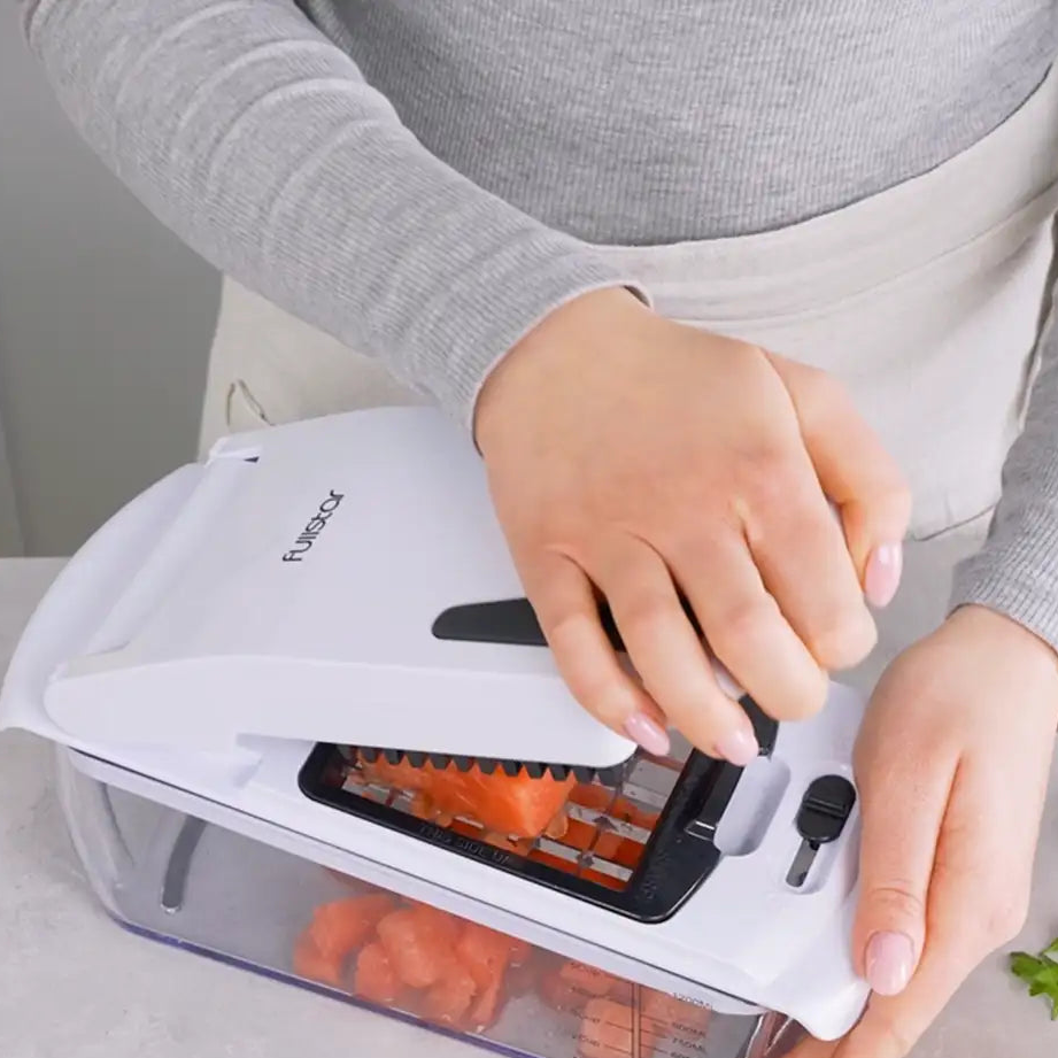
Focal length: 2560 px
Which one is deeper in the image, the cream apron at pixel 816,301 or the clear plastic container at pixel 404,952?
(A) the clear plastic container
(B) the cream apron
B
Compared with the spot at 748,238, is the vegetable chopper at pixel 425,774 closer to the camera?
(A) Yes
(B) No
A
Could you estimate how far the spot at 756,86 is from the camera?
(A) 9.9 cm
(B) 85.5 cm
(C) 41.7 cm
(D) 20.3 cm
B
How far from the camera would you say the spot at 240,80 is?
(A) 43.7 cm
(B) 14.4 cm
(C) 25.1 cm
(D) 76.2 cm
D
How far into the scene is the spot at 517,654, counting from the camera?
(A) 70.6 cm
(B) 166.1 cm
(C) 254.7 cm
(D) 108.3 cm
A
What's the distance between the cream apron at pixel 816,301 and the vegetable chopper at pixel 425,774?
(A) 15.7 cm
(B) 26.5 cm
B
